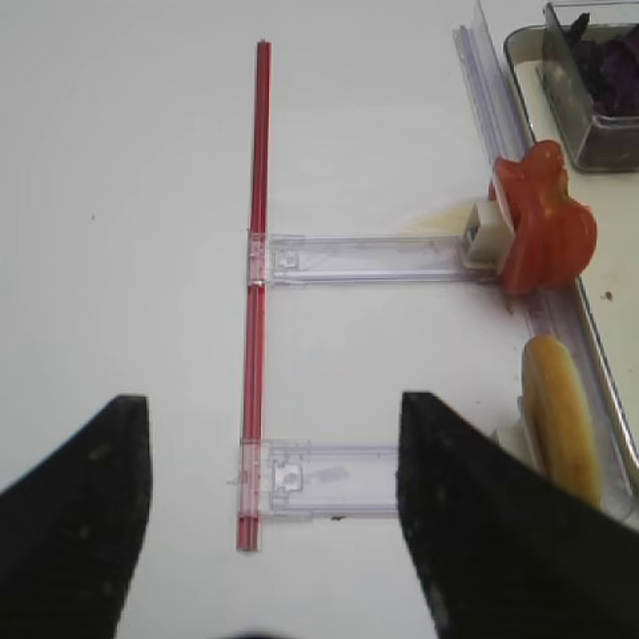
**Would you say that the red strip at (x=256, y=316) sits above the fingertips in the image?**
Yes.

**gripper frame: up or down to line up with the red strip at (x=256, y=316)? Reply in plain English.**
In the gripper's frame, pointing straight at the red strip at (x=256, y=316) requires the gripper to move down.

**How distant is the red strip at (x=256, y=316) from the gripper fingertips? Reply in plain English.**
Measured at the fingertips, my distance to the red strip at (x=256, y=316) is 27.2 cm.

